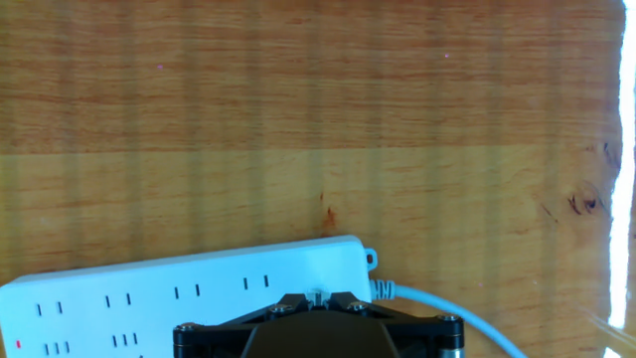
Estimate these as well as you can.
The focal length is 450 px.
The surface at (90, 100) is 0 centimeters above the table.
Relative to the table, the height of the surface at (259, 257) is 3 centimeters.
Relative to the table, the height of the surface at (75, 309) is 3 centimeters.
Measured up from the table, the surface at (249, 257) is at 3 centimeters.
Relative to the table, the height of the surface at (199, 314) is 3 centimeters.
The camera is 30 centimeters above the table.
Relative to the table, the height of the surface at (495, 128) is 0 centimeters.
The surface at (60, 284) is 3 centimeters above the table.
